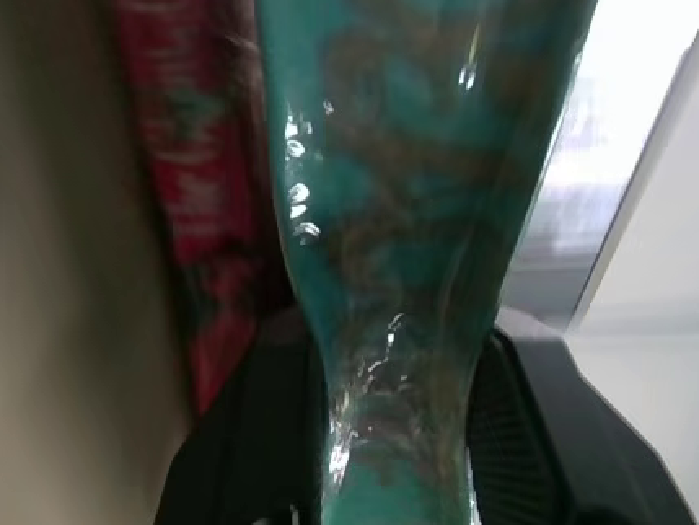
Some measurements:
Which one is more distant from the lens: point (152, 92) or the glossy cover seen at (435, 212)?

point (152, 92)

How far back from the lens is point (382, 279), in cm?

roughly 8.1 cm

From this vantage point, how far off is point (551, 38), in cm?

roughly 7.1 cm

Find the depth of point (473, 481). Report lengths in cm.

roughly 9.0 cm

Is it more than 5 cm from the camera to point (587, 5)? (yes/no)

yes

